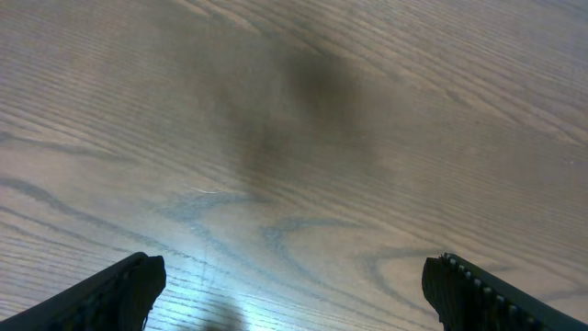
Roughly how far is the spot at <330, 68> from the spot at <347, 136> in the actual scene (metres)? Leave out the unit.
Answer: 0.084
How far from the camera would you say the spot at <347, 136> is (metres)? Leave out the unit.
Answer: 0.345
What's the depth to the spot at <330, 68> (metres)? Leave out the unit.
Answer: 0.354
What distance is the spot at <294, 280> from the camera at (metres)? Leave out the unit.
Answer: 0.312
Tell me how far into the scene the spot at <527, 192> sits, measured from the camera. (in metres) Leave out the unit.
Answer: 0.371
